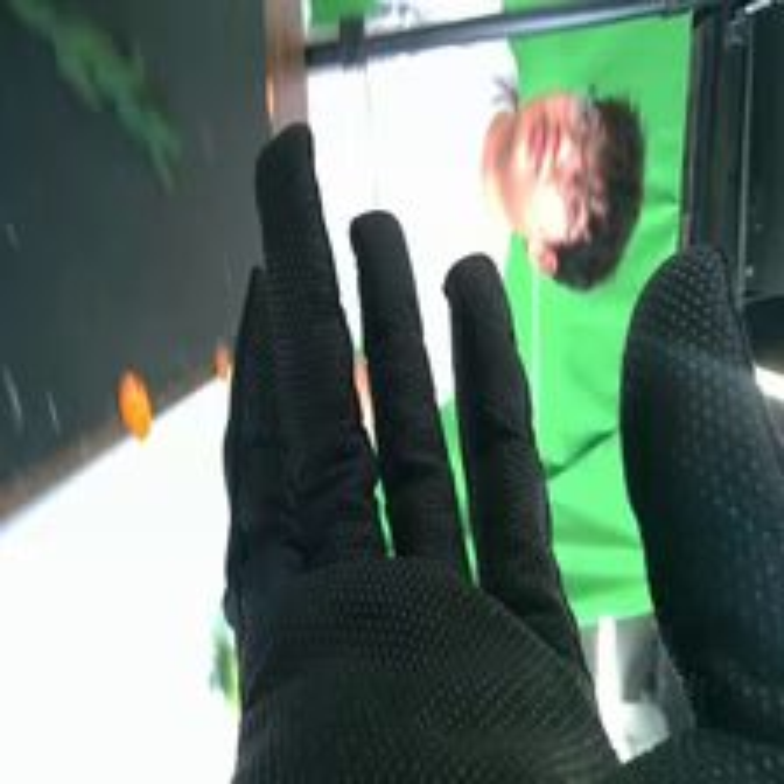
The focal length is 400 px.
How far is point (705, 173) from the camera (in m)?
2.105
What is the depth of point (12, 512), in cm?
13.3
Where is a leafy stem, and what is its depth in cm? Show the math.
Pixel: (110, 78)
Opposite edges: (82, 100), (135, 49)
Span in the image = sqrt((135 - 82)^2 + (100 - 49)^2) = 74 px
Real span ≈ 3.5 cm
Distance = focal length * real span / span in the image = 400 * 3.5 / 74 = 18.9 cm
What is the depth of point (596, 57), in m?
1.229
